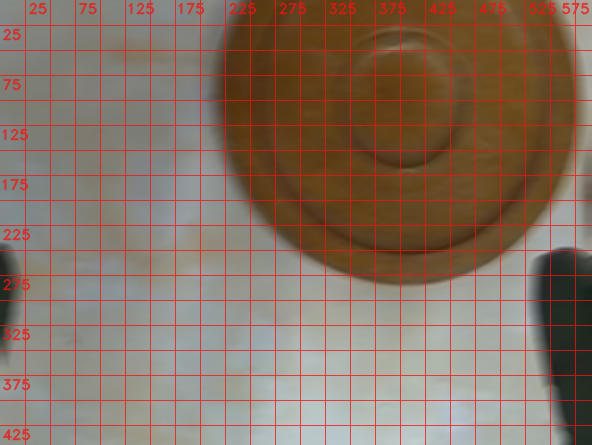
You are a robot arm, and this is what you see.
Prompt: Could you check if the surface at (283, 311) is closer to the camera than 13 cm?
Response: Nope

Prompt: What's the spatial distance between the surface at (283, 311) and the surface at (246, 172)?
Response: 4.3 cm

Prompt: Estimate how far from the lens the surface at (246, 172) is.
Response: 25.6 cm

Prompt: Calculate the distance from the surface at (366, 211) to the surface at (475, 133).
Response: 4.1 cm

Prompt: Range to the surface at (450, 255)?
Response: 26.6 cm

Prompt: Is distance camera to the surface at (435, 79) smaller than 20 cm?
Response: Nope

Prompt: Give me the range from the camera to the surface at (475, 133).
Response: 27.0 cm

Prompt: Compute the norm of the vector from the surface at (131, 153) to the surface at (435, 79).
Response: 9.3 cm

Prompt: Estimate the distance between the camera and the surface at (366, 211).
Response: 26.4 cm

